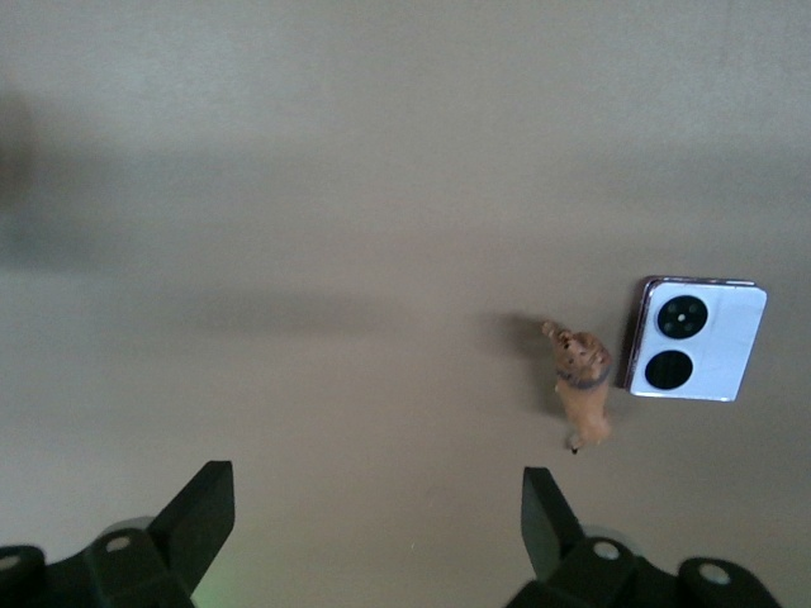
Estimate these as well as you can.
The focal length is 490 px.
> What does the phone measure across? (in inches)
3.1
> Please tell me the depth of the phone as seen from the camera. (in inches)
12.8
